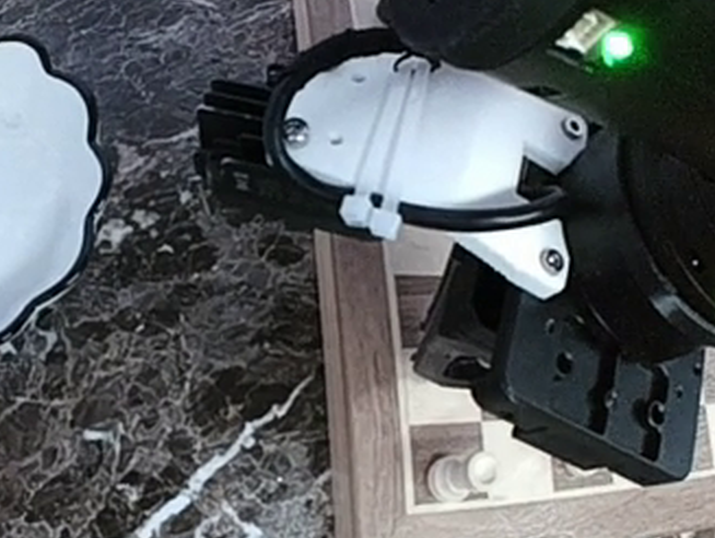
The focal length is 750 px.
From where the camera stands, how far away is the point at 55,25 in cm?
32.1

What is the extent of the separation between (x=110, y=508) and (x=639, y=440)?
0.185 m

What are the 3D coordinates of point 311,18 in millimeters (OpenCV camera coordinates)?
(-19, -116, 336)

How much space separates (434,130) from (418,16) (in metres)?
0.071

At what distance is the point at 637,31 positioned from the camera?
7.6cm

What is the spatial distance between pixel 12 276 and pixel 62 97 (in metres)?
0.072

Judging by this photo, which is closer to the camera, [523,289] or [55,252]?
[523,289]

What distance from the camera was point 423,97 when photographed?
0.170 metres

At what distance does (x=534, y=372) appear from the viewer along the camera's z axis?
163 millimetres

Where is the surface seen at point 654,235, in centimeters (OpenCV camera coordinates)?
(6.3, -0.7, 15.0)

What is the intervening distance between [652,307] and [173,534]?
7.42 inches

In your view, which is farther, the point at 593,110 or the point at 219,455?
the point at 219,455

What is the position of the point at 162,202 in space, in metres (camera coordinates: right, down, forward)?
(-0.081, -0.028, 0.306)

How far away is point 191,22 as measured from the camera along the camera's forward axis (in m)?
0.344

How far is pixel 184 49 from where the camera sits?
0.337 m

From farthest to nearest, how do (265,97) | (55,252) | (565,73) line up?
(55,252), (265,97), (565,73)

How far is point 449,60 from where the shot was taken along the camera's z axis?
0.088 m

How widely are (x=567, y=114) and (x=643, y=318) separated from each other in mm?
55

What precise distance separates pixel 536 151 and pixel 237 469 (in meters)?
0.168

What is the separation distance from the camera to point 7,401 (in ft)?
0.842

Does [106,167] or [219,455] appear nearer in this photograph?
[106,167]

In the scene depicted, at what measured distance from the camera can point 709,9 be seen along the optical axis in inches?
2.90

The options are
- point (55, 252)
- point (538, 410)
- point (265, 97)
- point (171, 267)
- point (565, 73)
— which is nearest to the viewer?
point (565, 73)
